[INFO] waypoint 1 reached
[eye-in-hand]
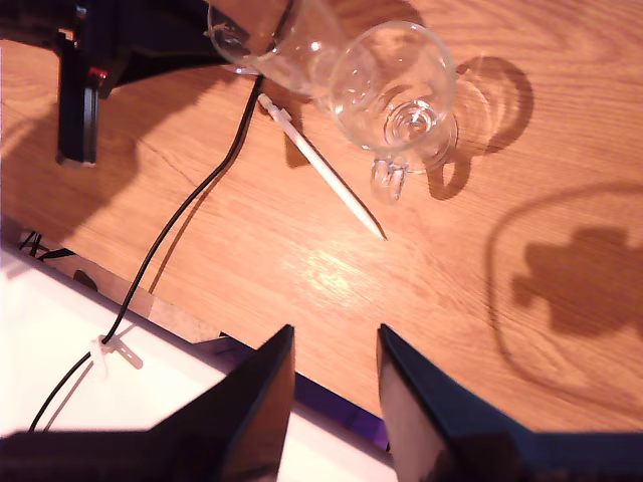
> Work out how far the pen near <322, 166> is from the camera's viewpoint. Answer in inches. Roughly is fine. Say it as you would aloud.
Fourteen inches.
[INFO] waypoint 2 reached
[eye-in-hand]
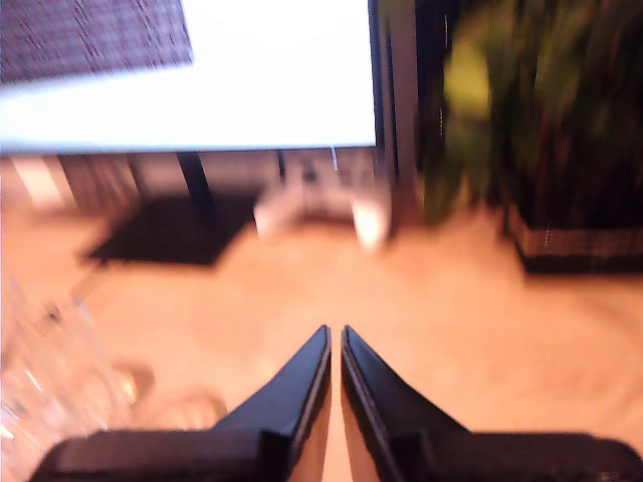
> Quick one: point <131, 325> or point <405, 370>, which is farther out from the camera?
Point <131, 325>.
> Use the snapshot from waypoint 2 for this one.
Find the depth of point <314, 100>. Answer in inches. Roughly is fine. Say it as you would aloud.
Fifteen inches.
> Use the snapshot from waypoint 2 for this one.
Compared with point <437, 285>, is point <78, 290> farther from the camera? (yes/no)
Yes.
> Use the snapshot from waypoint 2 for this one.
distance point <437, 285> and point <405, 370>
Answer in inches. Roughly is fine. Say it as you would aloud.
Four inches.
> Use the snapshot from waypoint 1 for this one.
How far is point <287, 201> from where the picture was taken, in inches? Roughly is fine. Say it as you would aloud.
Fourteen inches.
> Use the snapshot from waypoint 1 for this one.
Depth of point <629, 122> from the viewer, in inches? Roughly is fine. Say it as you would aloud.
Eleven inches.
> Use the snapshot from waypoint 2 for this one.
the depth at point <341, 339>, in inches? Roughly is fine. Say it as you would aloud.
Five inches.
